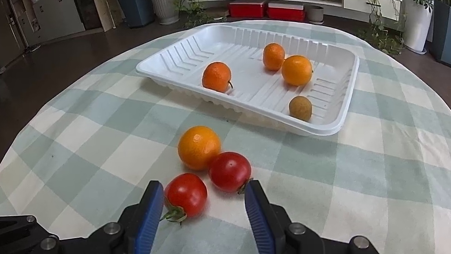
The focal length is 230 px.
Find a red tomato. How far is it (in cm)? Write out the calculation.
Position in the image: (230, 171)
Endpoints: (220, 190), (238, 153)
Size in the image = √((238 - 220)² + (190 - 153)²) = 41 px
Physical size ≈ 3.1 cm
Distance from the camera = focal length × physical size / size in the image = 230 × 3.1 / 41 = 17.4 cm
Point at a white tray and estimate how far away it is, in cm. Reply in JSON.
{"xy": [260, 92], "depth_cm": 26.4}
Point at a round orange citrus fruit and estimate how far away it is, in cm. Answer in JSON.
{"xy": [274, 54], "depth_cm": 27.8}
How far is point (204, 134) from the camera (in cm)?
18.5
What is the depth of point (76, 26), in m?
2.945
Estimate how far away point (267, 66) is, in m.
0.292
